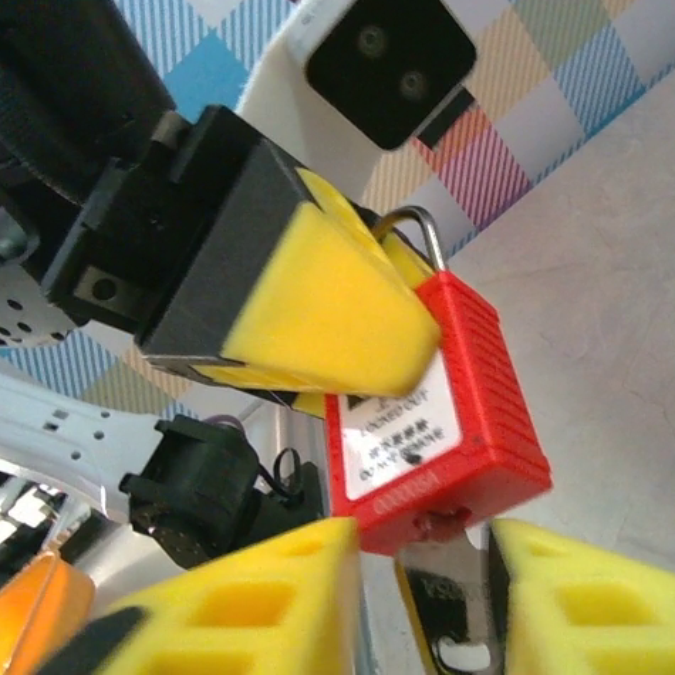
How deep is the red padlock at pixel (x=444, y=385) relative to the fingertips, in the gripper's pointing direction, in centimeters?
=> Looks like 1.8 centimeters.
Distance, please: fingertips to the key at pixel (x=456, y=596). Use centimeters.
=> 1.0 centimeters, roughly.
